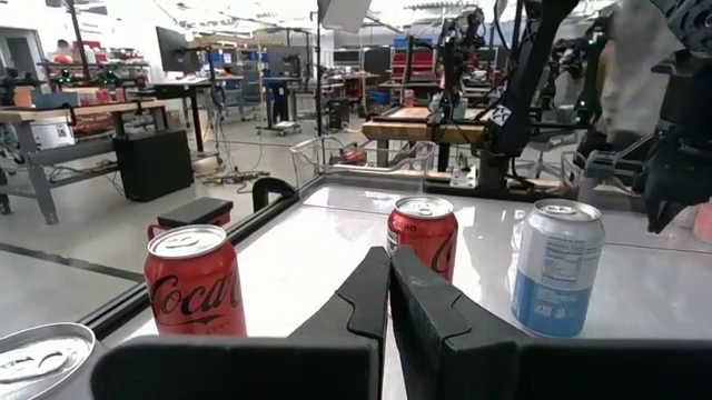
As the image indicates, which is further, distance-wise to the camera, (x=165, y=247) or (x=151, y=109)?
(x=151, y=109)

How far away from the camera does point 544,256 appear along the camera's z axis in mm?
316

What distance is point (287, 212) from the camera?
665 millimetres

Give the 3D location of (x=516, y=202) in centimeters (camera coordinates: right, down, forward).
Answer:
(31.4, -0.1, 71.3)

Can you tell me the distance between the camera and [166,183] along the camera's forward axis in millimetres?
3411

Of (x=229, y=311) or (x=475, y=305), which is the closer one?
(x=475, y=305)

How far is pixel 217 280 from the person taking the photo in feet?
0.862

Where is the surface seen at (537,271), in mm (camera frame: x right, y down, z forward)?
(162, 62, 324)

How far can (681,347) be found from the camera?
3.5cm

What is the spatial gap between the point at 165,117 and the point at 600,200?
12.263ft

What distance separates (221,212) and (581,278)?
2.201 metres

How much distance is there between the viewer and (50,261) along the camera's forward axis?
230.4 cm

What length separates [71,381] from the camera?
0.151 m

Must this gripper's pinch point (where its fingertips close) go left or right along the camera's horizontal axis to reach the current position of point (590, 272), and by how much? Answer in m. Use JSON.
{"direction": "right", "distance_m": 0.191}

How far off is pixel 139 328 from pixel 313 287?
185 mm

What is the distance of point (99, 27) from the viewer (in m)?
3.739

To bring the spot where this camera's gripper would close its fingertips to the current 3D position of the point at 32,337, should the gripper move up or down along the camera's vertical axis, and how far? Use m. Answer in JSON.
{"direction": "down", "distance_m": 0.046}

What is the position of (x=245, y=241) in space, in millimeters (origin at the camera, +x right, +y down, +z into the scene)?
(-175, 59, 555)

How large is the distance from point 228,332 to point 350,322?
0.840ft

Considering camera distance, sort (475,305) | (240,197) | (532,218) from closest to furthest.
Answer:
(475,305), (532,218), (240,197)

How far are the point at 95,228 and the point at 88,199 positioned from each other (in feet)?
2.623

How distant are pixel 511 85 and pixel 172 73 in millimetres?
3857

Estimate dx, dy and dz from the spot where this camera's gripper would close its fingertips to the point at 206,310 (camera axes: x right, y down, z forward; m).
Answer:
(-0.121, 0.059, 0.152)

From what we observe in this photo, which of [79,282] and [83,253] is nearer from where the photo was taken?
[79,282]

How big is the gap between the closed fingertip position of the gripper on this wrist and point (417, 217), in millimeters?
215

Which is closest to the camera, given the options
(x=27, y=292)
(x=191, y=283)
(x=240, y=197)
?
(x=191, y=283)

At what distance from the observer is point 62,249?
2450mm
